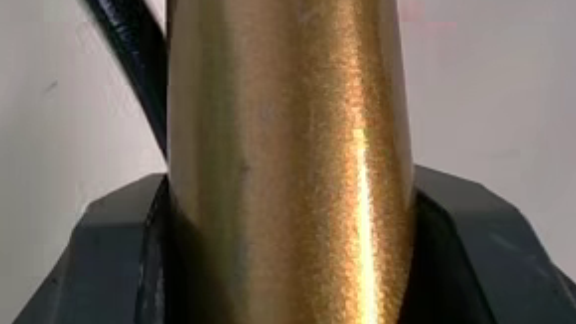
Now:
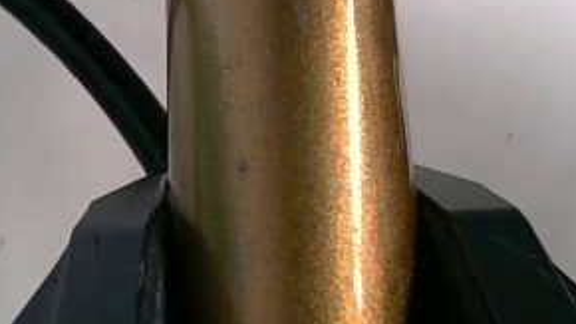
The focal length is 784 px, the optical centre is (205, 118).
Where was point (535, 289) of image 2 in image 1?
on the gripper
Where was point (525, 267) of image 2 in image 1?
on the gripper
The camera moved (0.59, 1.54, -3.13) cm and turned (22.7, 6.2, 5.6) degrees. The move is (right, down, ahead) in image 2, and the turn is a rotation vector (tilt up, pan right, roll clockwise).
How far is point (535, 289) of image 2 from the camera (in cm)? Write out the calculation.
In image 1: it moves with the camera, so can't triangulate
Estimated depth ≈ 6.3 cm
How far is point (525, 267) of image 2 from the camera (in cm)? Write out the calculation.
In image 1: it moves with the camera, so can't triangulate
Estimated depth ≈ 6.5 cm
